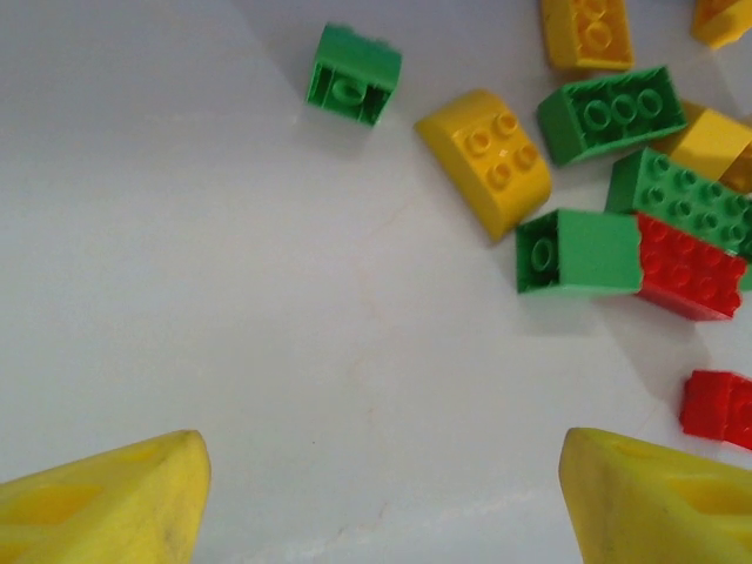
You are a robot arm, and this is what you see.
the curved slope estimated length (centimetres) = 6
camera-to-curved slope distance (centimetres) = 19
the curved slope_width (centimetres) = 4
